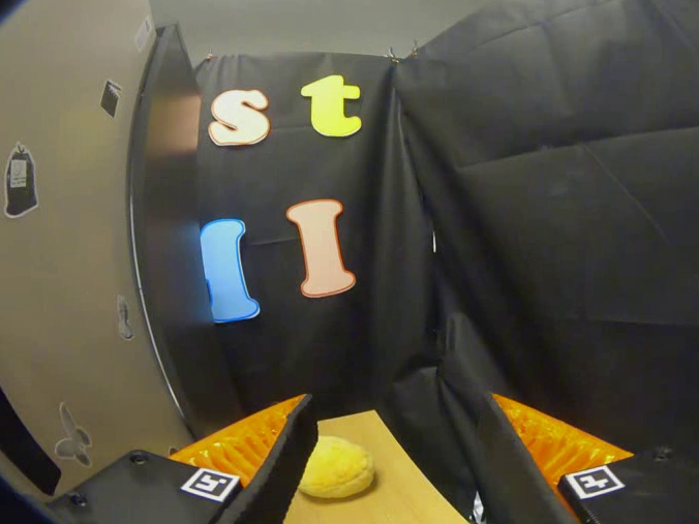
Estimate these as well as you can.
1. How far away does the spot at pixel (x=400, y=418) sit from the point where this was shot? A rough figure will do. Say it as you would aloud.
Thirty-six inches
2. Estimate the distance from the camera to the spot at pixel (x=420, y=511). A rough figure will do. Say it as you would aloud.
Sixteen inches
3. Is the gap between the camera and the spot at pixel (x=597, y=289) smaller than 40 inches? Answer yes or no.
Yes
4. distance camera the spot at pixel (x=340, y=98)
A rough figure will do. Say it as you would aloud.
Thirty-five inches
5. What distance is there between the spot at pixel (x=626, y=400) and the spot at pixel (x=318, y=493)? A rough figure will do. Say it as you would aloud.
Twenty-three inches
